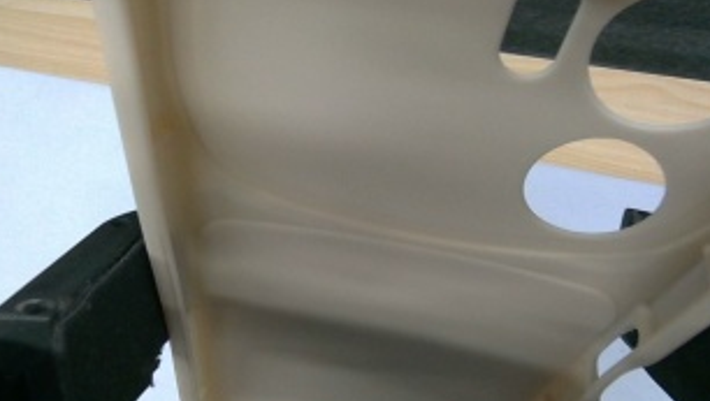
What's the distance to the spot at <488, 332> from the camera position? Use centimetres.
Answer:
8.8
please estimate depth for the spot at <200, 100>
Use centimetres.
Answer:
6.5
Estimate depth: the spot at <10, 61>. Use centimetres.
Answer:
37.3
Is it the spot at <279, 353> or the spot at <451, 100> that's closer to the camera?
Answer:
spot at <451, 100>
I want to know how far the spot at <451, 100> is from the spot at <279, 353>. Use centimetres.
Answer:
6.1
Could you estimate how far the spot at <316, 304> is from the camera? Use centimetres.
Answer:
8.8
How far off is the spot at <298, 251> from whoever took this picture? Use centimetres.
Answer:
8.0
